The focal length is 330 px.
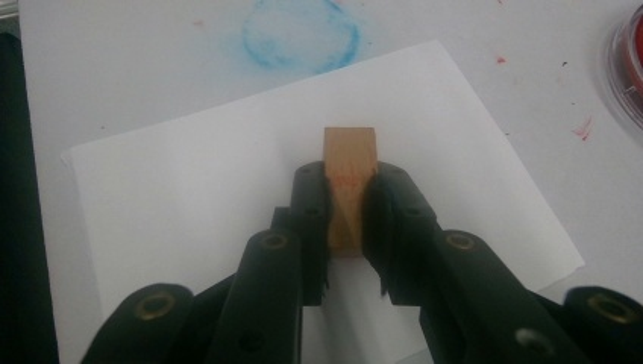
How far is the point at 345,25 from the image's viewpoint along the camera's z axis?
0.461 ft

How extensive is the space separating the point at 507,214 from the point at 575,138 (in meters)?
0.05

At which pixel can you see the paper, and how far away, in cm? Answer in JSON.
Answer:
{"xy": [188, 197], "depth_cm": 11.2}

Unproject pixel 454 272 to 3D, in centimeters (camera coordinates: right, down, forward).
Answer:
(2.6, 1.7, 6.3)

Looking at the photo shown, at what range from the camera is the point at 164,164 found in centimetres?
11.5

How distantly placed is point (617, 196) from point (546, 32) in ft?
0.25

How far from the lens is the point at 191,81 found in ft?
0.42

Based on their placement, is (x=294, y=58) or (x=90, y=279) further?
(x=294, y=58)

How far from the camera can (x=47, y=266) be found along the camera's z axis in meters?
0.10

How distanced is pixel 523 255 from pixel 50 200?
0.526ft

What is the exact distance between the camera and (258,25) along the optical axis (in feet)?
0.45

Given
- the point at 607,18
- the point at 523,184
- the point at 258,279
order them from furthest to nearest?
the point at 607,18, the point at 523,184, the point at 258,279

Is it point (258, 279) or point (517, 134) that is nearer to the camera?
point (258, 279)

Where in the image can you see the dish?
[628, 69]

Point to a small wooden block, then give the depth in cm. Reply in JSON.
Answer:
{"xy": [349, 163], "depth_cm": 9.6}

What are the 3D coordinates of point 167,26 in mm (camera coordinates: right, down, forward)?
(-63, -65, 135)

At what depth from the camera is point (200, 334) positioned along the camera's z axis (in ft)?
0.20

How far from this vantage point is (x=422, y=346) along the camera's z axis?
9.9cm

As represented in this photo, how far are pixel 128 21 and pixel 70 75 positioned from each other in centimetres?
3.2

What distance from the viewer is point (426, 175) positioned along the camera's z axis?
0.390ft
